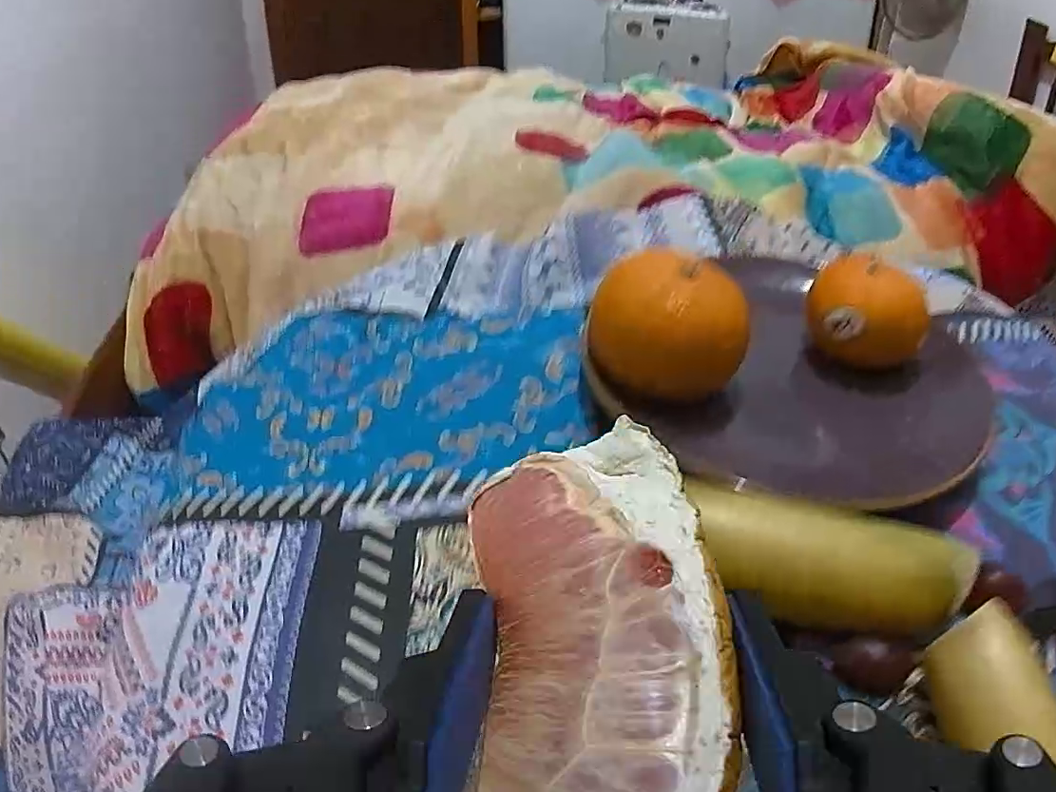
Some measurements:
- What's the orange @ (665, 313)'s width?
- About 64 millimetres.
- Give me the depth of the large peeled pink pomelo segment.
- About 90 millimetres.
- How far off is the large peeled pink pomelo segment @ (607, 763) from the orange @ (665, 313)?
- About 163 millimetres.
